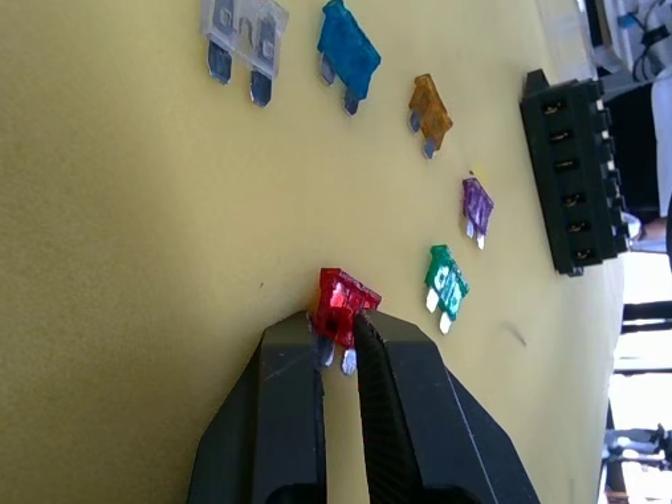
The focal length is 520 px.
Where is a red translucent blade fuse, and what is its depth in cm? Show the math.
Location: (476, 200)
Edge pixels: (478, 179), (478, 244)
Size in pixels = 244 - 179 = 65 px
True size: about 2.4 cm
Depth = focal length * true size / size in pixels = 520 * 2.4 / 65 = 19.2 cm
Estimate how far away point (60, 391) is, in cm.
6.6
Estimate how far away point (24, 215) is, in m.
0.065
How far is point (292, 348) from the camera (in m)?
0.082
